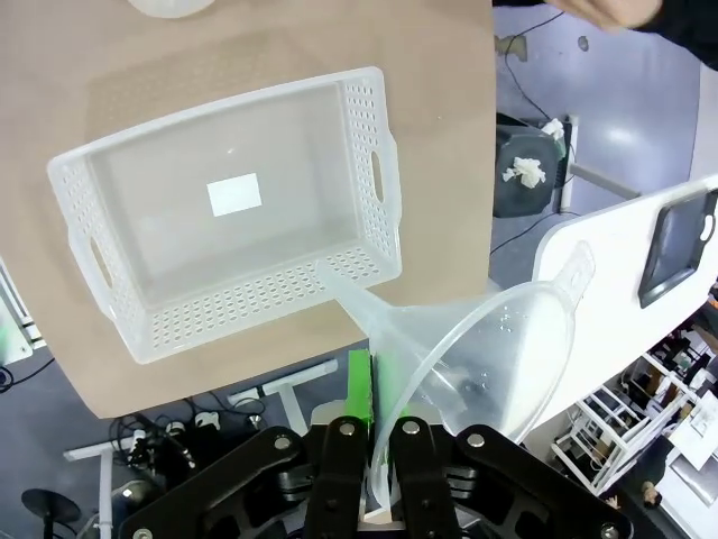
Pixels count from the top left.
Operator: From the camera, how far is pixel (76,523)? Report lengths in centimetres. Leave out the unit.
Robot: 161.4
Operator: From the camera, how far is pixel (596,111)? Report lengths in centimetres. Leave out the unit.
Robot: 167.1
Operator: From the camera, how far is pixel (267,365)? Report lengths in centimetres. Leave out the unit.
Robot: 51.1
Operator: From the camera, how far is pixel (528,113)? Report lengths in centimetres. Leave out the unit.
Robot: 153.1
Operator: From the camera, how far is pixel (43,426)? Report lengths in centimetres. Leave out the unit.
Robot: 132.1
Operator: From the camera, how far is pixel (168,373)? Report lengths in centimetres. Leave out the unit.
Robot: 45.7
